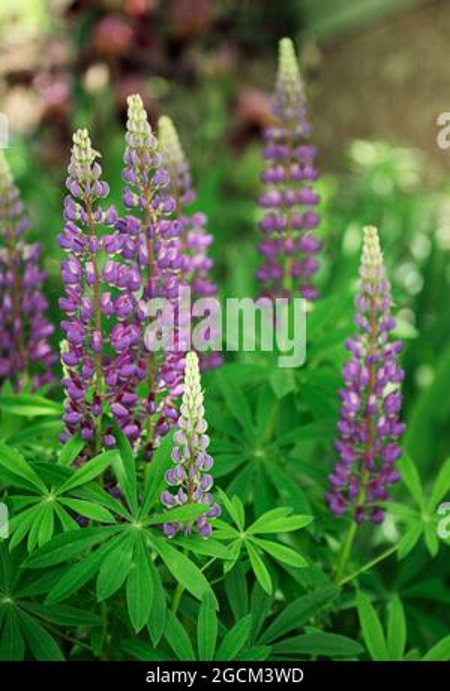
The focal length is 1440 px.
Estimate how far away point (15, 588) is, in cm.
115.4
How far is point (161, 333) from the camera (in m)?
1.208
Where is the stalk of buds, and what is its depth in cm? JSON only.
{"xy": [98, 309], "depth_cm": 116.0}
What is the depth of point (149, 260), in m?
1.195
